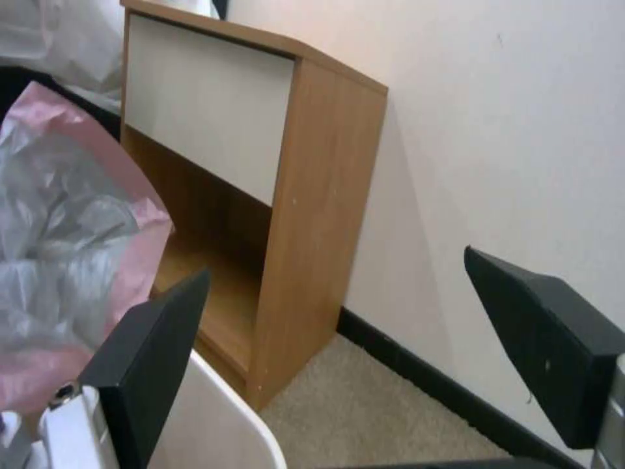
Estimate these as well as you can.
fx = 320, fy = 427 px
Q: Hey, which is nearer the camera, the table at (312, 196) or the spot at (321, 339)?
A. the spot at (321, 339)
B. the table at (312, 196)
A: B
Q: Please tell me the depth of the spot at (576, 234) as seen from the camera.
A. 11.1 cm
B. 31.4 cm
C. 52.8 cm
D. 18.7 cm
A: C
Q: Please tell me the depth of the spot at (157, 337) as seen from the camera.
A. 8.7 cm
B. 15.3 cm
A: A
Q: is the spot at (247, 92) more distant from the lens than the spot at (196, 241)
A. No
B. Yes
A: A
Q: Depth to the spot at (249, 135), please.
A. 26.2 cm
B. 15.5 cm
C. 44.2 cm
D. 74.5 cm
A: C
